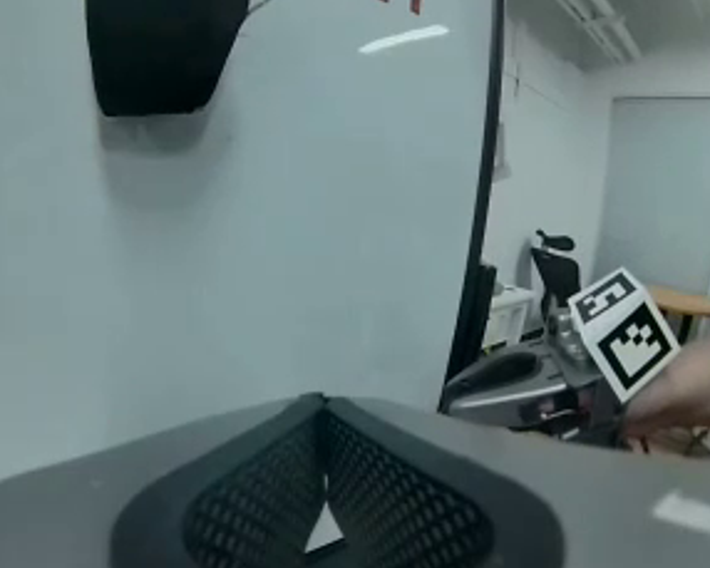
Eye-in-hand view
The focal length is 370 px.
Q: From this vantage point, how far off is the spot at x=234, y=437, in mm? Return JSON.
A: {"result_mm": 87}
Q: Report the depth value at the spot at x=70, y=6. I need it in mm. Return JSON.
A: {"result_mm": 128}
Q: From where this photo was taken, how far away is the spot at x=1, y=365, in mm? Return JSON.
A: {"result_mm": 165}
Q: What's the range from the camera to the spot at x=639, y=226, in mm? Return JSON.
A: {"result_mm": 2927}
Q: how far is it the spot at x=1, y=365 to the spot at x=88, y=313
I need it in mm. Return JSON.
A: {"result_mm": 63}
Q: I'd like the distance from the camera to the spot at x=587, y=3. I need it in mm. Return JSON.
A: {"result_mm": 2022}
Q: the depth at the spot at x=1, y=63, in mm? Return JSON.
A: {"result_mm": 119}
